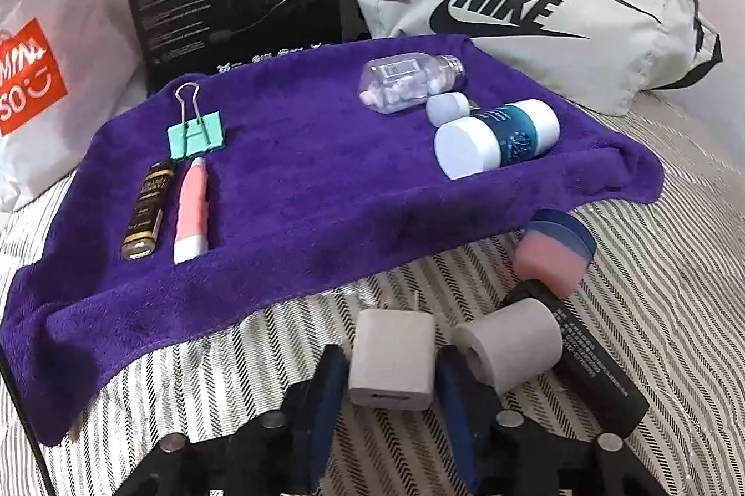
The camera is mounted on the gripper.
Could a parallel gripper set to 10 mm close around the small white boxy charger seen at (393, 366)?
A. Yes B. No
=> B.
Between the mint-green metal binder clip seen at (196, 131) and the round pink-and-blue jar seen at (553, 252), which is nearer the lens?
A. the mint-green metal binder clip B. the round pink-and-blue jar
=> B.
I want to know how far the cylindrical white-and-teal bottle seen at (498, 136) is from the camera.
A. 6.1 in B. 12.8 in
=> A.
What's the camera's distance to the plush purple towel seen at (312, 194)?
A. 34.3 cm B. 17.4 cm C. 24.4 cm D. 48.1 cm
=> B.
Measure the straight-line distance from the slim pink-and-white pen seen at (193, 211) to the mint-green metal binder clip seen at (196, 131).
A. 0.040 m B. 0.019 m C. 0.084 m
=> C.
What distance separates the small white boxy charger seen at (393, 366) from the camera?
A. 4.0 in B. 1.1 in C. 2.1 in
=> A.
